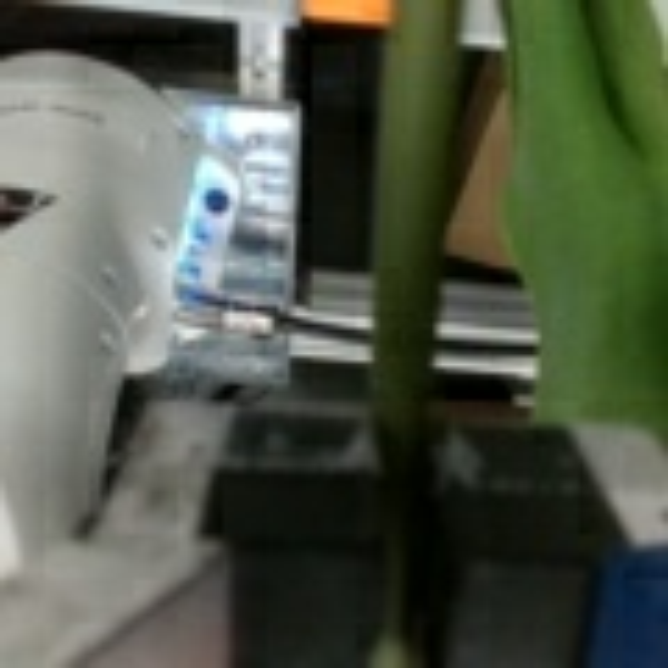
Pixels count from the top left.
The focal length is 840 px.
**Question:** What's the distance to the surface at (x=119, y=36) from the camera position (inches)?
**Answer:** 20.4in.

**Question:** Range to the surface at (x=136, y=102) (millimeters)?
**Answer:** 458mm.

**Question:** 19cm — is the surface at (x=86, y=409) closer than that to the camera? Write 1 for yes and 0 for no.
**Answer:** 0

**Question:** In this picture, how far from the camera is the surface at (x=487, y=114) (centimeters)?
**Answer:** 116.0cm.

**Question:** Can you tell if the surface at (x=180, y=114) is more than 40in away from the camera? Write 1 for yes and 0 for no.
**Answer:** 0

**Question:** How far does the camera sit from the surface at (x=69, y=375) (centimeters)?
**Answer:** 35.9cm.

